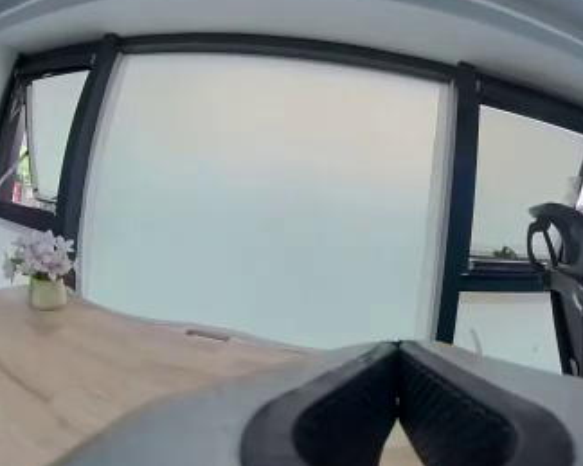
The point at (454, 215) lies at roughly 86 cm from the camera.
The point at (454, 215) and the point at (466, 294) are 34 cm apart.
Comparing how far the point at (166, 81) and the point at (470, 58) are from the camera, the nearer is the point at (470, 58).
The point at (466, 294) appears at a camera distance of 91 cm.
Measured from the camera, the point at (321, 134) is 106 cm away.
